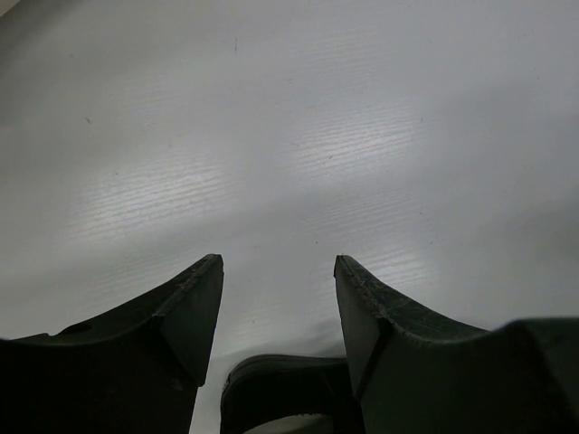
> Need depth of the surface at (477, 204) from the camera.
31.2 centimeters
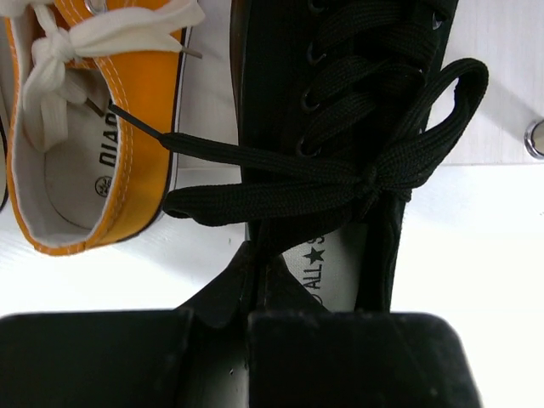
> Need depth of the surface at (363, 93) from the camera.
11.6 centimeters
